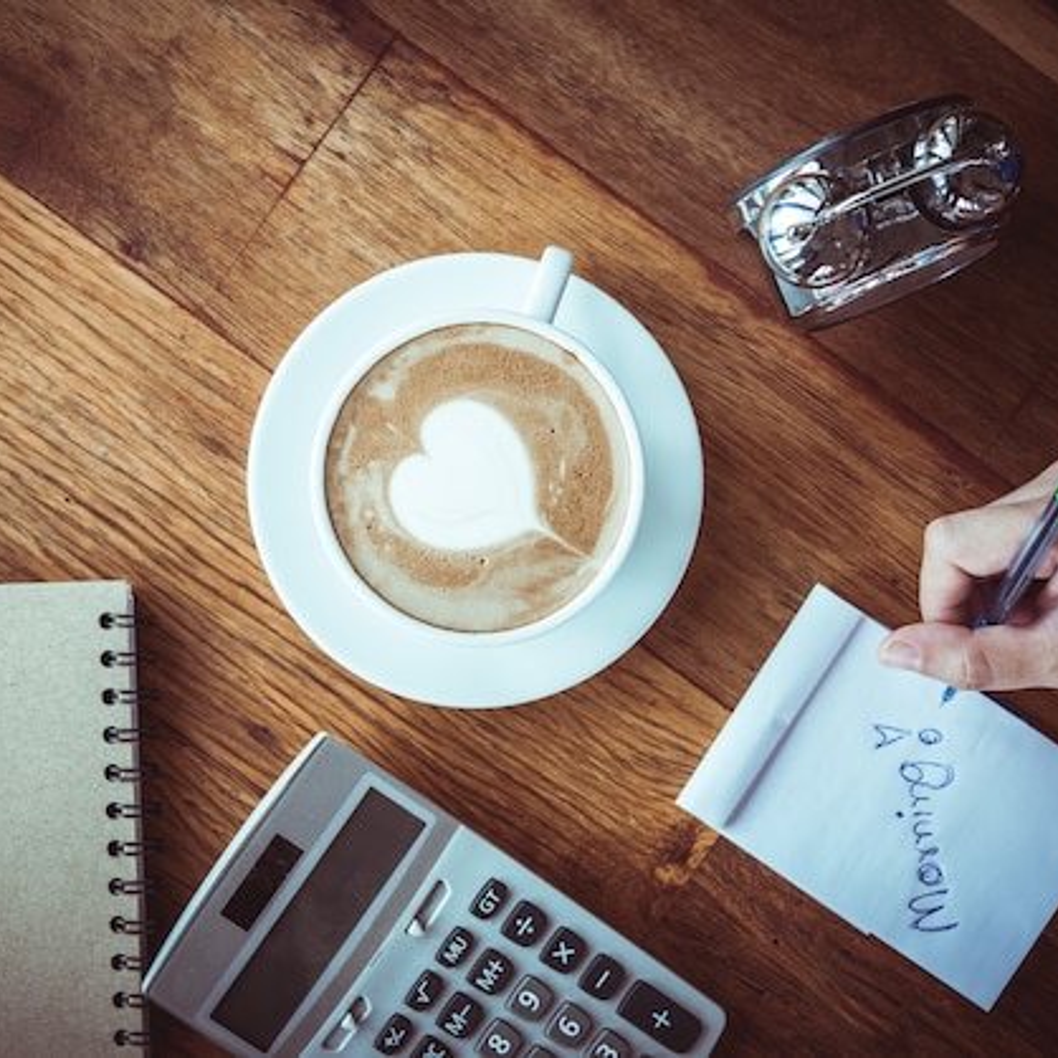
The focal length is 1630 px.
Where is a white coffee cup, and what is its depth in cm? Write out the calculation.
Position in the image: (479, 472)
Edges: (418, 634), (565, 254)
Size in the image = sqrt((565 - 418)^2 + (634 - 254)^2) = 407 px
Actual size ≈ 13.4 cm
Depth = focal length * actual size / size in the image = 1630 * 13.4 / 407 = 53.7 cm
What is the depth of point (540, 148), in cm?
57.3
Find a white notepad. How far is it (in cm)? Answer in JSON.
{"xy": [902, 801], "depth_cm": 57.8}
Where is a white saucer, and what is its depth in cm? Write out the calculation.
Position in the image: (479, 659)
Edges: (256, 431), (692, 547)
Size in the image = sqrt((692 - 256)^2 + (547 - 431)^2) = 451 px
Actual size ≈ 15.2 cm
Depth = focal length * actual size / size in the image = 1630 * 15.2 / 451 = 54.9 cm
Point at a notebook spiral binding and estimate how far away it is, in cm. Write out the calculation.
Position in the image: (125, 816)
Edges: (120, 613), (130, 1044)
Size in the image = sqrt((130 - 120)^2 + (1044 - 613)^2) = 431 px
Actual size ≈ 15.0 cm
Depth = focal length * actual size / size in the image = 1630 * 15.0 / 431 = 56.7 cm
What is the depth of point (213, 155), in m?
0.57
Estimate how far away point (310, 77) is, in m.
0.57
